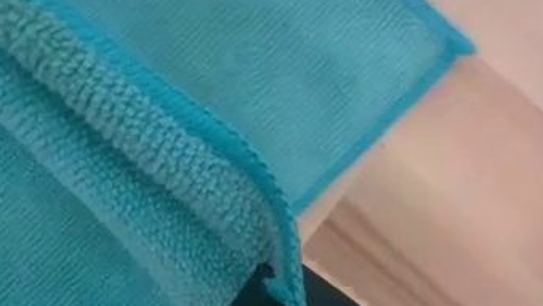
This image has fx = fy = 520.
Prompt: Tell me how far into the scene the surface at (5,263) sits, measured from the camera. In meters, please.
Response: 0.152 m

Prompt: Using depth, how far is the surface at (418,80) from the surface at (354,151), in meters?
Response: 0.031 m

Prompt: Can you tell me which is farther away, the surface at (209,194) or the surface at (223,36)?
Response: the surface at (223,36)

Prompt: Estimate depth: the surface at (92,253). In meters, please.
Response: 0.156 m

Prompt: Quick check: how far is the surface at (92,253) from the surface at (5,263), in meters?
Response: 0.027 m

